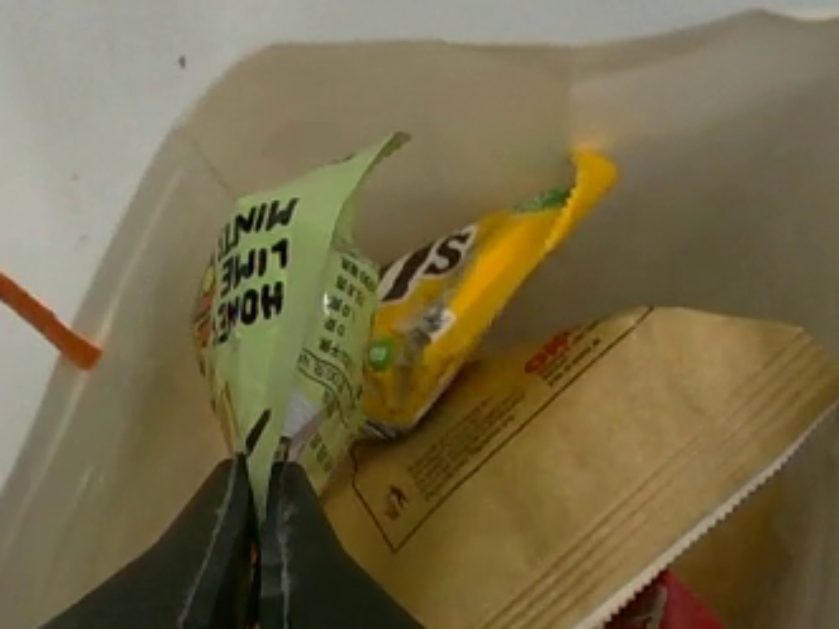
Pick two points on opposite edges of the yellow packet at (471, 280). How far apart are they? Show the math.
Physical size ≈ 1.9 cm
Endpoints: (426, 244), (503, 306)
Size in the image = √((503 − 426)² + (306 − 244)²) = 99 px
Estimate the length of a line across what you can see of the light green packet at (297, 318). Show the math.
Physical size ≈ 2.8 cm
Endpoints: (196, 302), (369, 330)
Size in the image = √((369 − 196)² + (330 − 302)²) = 175 px
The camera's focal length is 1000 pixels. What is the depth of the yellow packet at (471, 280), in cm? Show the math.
Distance from the camera = focal length × physical size ÷ size in the image = 1000 × 1.9 ÷ 99 = 19.2 cm
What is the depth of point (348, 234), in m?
0.15
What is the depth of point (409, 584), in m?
0.21
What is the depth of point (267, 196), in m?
0.15
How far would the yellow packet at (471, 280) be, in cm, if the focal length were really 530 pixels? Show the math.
Distance from the camera = focal length × physical size ÷ size in the image = 530 × 1.9 ÷ 99 = 10.2 cm
